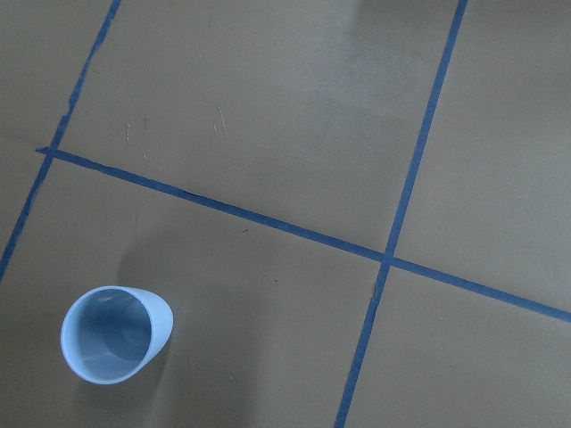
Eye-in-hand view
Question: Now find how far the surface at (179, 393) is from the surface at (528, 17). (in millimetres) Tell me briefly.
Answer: That's roughly 592 mm.

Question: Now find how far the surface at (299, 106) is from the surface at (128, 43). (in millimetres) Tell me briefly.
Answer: That's roughly 219 mm.

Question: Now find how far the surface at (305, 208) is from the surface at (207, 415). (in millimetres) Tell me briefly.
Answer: That's roughly 242 mm.

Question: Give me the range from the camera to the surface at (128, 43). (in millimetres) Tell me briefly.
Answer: Close to 491 mm.

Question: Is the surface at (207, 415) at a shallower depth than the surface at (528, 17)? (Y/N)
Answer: Y.

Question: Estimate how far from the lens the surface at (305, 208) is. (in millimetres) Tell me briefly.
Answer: Around 462 mm.

